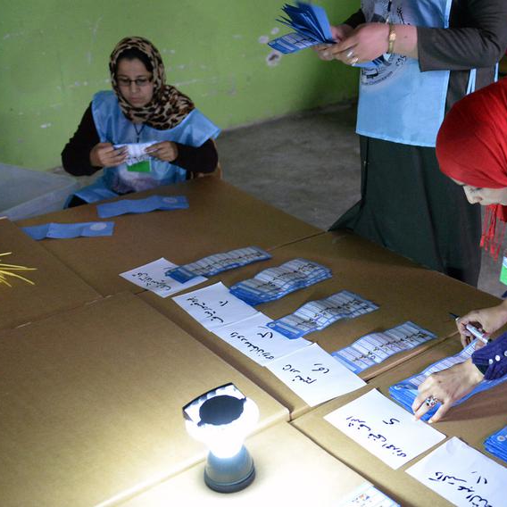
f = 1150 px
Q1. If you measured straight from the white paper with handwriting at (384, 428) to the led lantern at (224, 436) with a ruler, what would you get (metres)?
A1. approximately 0.45 metres

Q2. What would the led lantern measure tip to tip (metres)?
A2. approximately 0.23 metres

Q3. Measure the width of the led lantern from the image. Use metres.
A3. approximately 0.13 metres

